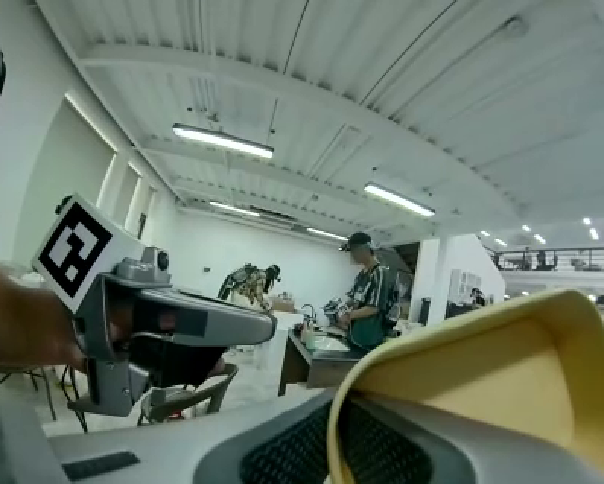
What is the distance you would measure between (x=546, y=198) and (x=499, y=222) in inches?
32.88

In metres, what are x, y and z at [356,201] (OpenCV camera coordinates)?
(0.937, -0.720, 3.963)

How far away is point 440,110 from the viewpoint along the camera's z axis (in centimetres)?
167.2

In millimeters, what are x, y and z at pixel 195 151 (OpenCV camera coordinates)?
(-1643, -1406, 3462)

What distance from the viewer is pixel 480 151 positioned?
191.4 cm

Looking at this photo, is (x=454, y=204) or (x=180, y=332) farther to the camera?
(x=454, y=204)

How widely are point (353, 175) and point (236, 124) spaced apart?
1.708m

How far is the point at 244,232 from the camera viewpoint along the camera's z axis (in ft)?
18.985

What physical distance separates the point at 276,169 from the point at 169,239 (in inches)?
142.23

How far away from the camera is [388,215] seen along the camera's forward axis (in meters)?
4.296

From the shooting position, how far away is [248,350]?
10.669ft

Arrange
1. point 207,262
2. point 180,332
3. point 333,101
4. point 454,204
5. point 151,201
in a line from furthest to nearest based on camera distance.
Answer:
point 207,262
point 151,201
point 454,204
point 333,101
point 180,332

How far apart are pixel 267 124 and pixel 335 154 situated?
35.65 inches

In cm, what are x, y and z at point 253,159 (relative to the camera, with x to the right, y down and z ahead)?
(-74.8, -125.9, 351.8)

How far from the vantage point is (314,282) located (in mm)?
5723

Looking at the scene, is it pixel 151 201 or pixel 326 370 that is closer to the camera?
pixel 326 370

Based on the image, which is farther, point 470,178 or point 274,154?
point 274,154

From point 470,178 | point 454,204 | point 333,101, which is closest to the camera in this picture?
point 333,101

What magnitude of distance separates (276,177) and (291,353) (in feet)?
8.613

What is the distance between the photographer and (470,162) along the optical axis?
2.124m

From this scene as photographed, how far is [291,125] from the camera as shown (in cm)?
256.1

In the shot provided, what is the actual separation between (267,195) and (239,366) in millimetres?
3497

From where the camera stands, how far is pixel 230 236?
5.740m
